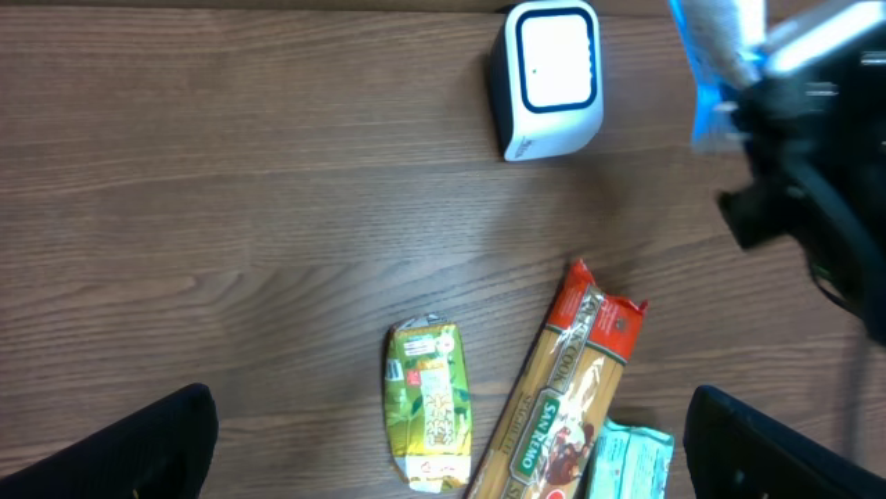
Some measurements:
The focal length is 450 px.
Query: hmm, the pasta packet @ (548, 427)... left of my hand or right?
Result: right
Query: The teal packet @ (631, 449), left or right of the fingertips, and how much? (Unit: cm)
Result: 16.7 cm to the right
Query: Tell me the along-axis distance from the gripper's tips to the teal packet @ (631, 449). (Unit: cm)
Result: ~21.1 cm
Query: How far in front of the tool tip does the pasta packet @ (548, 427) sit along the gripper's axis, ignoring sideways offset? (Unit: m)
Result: ~0.205 m
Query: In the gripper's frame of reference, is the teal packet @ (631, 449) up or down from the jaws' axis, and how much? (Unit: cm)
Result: 26.4 cm down
